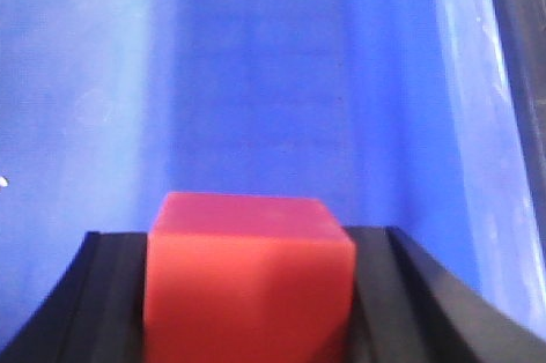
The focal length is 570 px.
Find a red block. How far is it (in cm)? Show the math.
Location: (248, 299)
Edges: (145, 300), (348, 310)
Size in pixels = √((348 − 145)² + (310 − 300)²) = 203 px
Real size ≈ 3.3 cm
Depth = focal length × real size ÷ size in pixels = 570 × 3.3 ÷ 203 = 9.3 cm
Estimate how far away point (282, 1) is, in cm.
38.8
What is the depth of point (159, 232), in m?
0.09
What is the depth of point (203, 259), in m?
0.09
